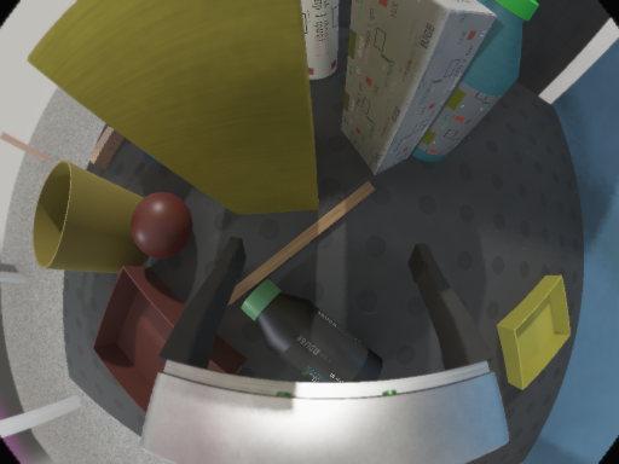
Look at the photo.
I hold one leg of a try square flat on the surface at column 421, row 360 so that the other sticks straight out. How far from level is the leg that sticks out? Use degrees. ~90 degrees
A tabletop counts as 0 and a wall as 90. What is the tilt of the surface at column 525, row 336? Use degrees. ~0 degrees
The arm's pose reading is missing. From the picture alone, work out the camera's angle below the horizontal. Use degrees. ~80 degrees
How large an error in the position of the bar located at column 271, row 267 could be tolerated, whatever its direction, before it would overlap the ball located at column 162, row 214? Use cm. ~5 cm
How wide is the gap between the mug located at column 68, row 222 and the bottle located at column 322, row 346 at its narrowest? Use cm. ~12 cm
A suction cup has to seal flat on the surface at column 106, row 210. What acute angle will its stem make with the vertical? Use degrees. ~90 degrees
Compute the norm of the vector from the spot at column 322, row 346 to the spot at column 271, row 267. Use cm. ~8 cm
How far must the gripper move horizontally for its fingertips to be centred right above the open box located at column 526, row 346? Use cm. ~25 cm
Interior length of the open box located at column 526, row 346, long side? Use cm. ~9 cm
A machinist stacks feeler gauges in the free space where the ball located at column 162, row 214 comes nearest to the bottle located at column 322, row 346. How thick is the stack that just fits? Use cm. ~7 cm
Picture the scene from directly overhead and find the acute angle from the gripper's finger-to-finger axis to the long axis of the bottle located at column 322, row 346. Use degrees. ~38 degrees
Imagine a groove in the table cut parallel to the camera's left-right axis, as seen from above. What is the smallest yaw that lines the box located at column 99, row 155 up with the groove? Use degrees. ~60 degrees
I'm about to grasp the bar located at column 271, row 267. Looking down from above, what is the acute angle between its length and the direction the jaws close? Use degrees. ~41 degrees
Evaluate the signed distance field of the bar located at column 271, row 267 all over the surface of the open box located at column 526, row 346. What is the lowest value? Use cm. ~18 cm
